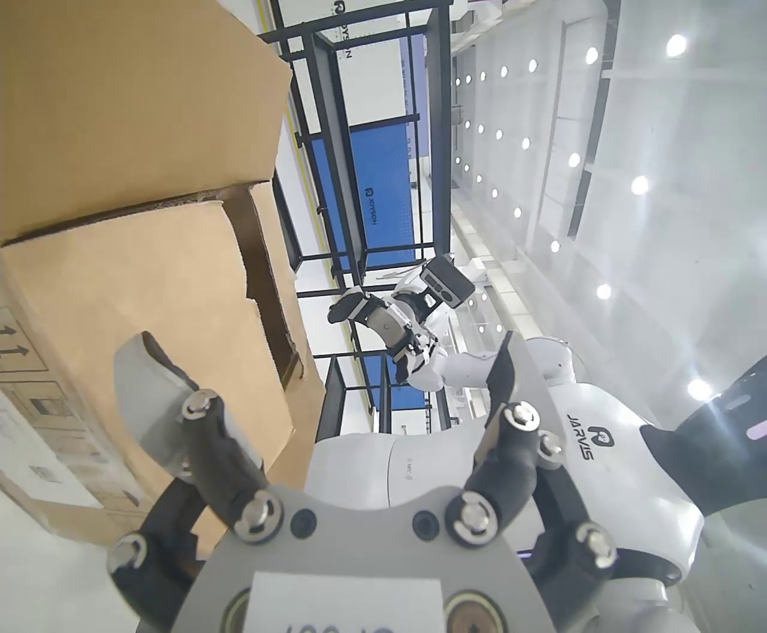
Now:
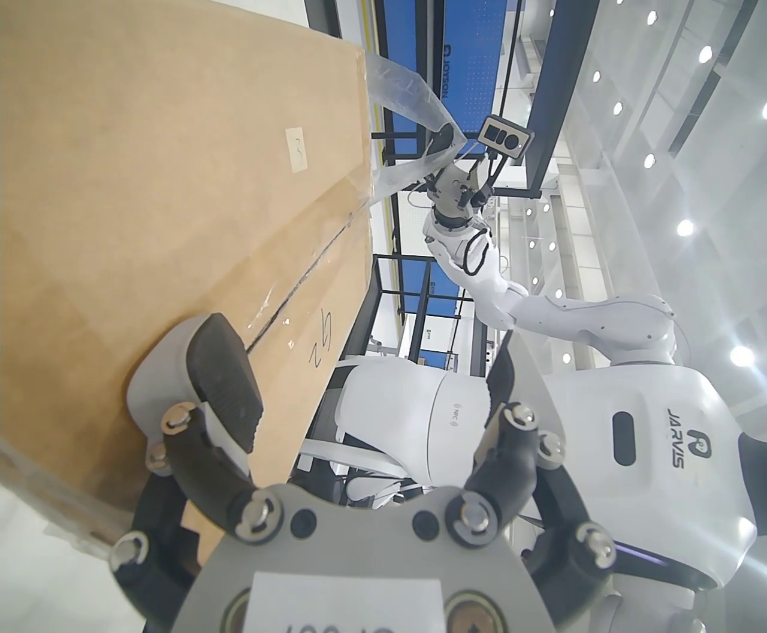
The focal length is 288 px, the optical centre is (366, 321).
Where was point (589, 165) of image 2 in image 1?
[508, 258]
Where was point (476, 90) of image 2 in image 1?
[400, 216]
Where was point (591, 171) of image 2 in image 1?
[511, 263]
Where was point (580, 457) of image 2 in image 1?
hidden
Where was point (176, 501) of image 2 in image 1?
on the gripper
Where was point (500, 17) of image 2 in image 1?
[405, 163]
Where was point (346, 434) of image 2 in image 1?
hidden
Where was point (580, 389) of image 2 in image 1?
hidden
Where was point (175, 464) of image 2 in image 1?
on the gripper
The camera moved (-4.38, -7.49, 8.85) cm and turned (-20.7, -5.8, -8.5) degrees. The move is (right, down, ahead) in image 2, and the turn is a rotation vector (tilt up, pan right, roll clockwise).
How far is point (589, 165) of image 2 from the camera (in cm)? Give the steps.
Same point in image 1: (508, 258)
Lens distortion: too large to triangulate
Depth by eye ~ 493.4 cm
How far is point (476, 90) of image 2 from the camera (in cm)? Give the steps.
Same point in image 1: (400, 216)
Lens distortion: too large to triangulate
Depth by eye ~ 228.8 cm
